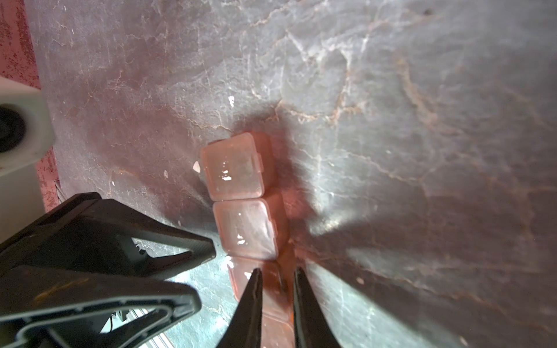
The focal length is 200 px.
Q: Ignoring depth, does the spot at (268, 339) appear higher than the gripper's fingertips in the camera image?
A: Nope.
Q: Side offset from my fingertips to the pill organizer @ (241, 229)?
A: 1.6 cm to the left to line up with the pill organizer @ (241, 229).
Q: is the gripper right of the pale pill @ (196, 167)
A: yep
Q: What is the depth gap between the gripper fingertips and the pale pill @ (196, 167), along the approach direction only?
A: 7.4 cm more.
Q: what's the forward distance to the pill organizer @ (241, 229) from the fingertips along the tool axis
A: About 1.4 cm along the axis.
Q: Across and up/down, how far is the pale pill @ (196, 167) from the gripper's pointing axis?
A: The sideways and vertical offset from the gripper's axis to the pale pill @ (196, 167) is 5.8 cm to the left and 2.1 cm up.
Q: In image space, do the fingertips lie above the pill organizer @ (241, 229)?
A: Nope.
